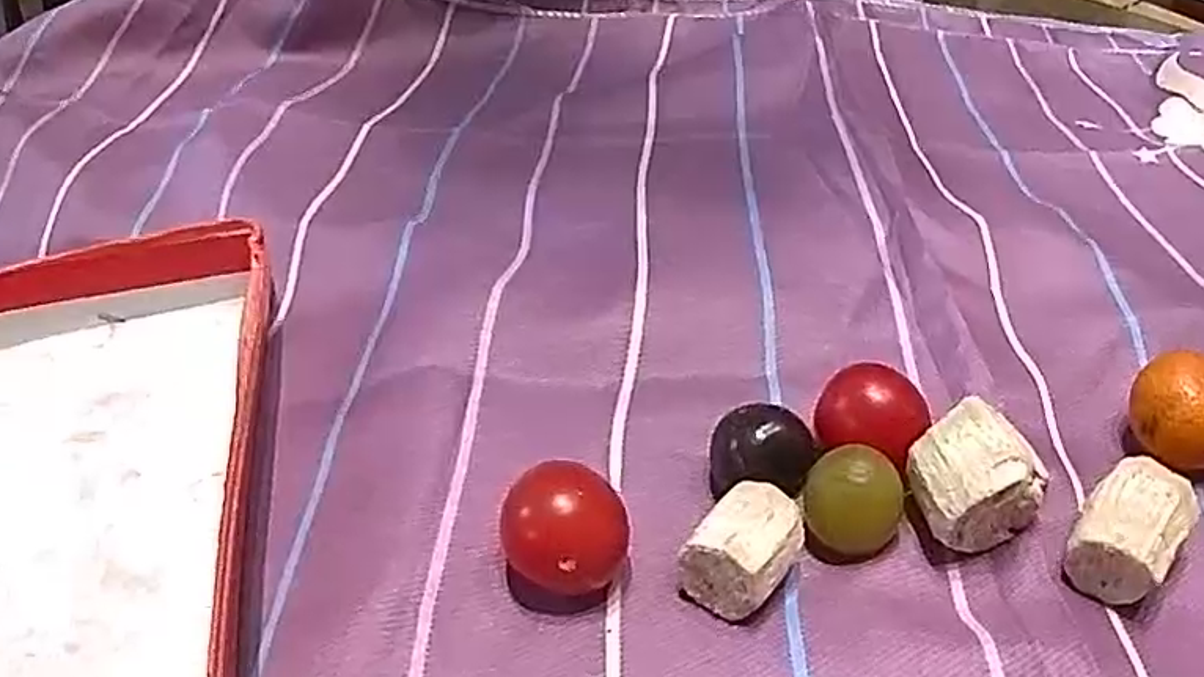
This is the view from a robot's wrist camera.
Where in the image do you see a purple striped cloth, and how far from the camera (in centimeters)? Answer not visible if you can't see it.

(653,176), 38.7cm

At which pixel can you see a green fruit, and how far away, in centimeters? Answer not visible if you can't see it.

(852,501), 23.3cm

Find a dark plum. Give the pixel, then the depth in centimeters. Answer not visible if you can't see it.

(758,446), 24.6cm

